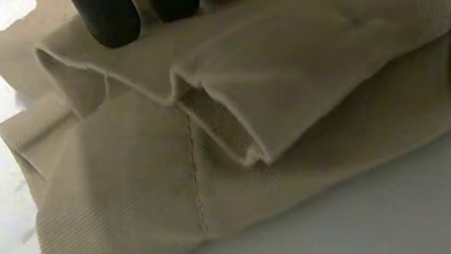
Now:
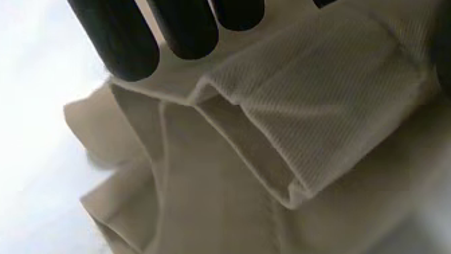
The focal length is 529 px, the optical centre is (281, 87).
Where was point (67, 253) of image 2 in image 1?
out of view
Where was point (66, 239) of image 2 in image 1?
out of view
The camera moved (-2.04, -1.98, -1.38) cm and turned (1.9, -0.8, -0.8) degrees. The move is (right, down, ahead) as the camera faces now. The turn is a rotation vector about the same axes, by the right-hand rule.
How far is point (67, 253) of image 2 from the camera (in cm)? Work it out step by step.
In image 1: out of view, so can't triangulate
Estimated depth ≈ 18.1 cm
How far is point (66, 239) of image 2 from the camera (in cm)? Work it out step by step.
In image 1: out of view, so can't triangulate
Estimated depth ≈ 18.6 cm
